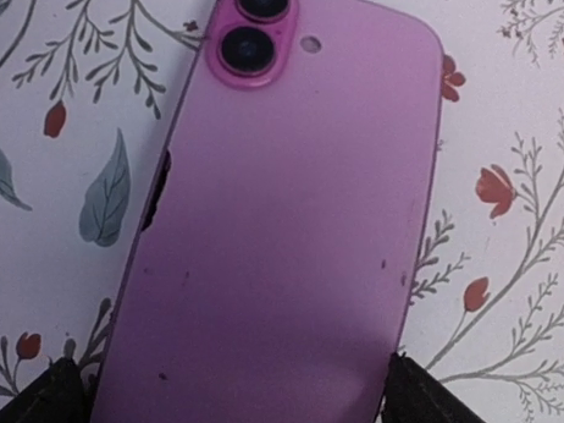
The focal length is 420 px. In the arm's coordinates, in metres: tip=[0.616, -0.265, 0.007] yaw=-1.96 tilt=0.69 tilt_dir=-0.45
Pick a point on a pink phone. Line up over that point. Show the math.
Pink phone: pixel (263, 307)
Where the gripper would land: (234, 383)
Gap right in the picture ≈ 0.007 m
Gap up in the picture ≈ 0.019 m
Picture right, in the arm's axes = (cos(yaw), sin(yaw)) = (cos(-1.96), sin(-1.96)) = (-0.379, -0.925)
Picture up, in the arm's axes = (-sin(yaw), cos(yaw)) = (0.925, -0.379)
Move = gap right × picture right + gap up × picture up = 0.007 × (-0.379, -0.925) + 0.019 × (0.925, -0.379) = (0.015, -0.014) m
New position = tip + move = (0.616, -0.265) + (0.015, -0.014) = (0.631, -0.279) m
Length of the move = √(0.015² + (-0.014)²) = 0.021 m
Lined up to begin with (within 0.02 m)? 0.021 ≥ 0.02, so no
